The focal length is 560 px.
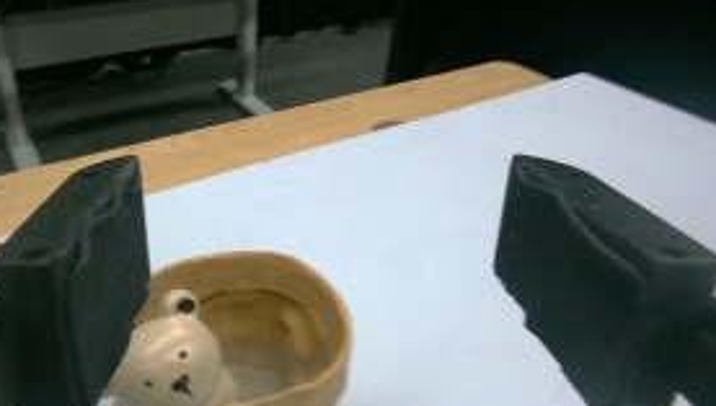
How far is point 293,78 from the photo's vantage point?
2174 millimetres

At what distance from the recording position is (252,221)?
345mm

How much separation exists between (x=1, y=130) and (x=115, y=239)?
6.344 feet

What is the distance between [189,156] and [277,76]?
5.934 feet

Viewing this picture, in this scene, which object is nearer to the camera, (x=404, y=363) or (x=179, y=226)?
(x=404, y=363)

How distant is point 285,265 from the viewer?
0.202m

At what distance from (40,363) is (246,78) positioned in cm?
187.8

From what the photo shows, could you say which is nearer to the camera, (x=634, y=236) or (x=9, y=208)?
(x=634, y=236)

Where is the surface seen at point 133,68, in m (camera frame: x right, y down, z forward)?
(-0.873, -0.524, 2.097)

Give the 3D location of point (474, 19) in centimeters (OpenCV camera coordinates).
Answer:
(25.7, -41.4, 132.0)

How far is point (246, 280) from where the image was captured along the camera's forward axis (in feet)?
0.675

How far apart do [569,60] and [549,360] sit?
932 millimetres

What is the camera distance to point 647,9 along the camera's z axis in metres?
0.958

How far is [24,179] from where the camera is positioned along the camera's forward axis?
378 millimetres

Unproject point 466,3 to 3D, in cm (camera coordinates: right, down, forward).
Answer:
(24.1, -45.1, 132.6)

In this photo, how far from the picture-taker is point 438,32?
137.3 cm

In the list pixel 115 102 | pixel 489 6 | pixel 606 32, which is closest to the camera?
pixel 606 32

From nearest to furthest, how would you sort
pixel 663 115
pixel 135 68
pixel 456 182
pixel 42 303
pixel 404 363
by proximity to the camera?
1. pixel 42 303
2. pixel 404 363
3. pixel 456 182
4. pixel 663 115
5. pixel 135 68

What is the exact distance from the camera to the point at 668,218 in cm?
41.4

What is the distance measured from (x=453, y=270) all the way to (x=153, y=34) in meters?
1.590

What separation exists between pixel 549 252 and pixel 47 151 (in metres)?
1.740

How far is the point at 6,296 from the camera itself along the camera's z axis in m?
0.068

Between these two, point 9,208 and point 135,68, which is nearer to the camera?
point 9,208
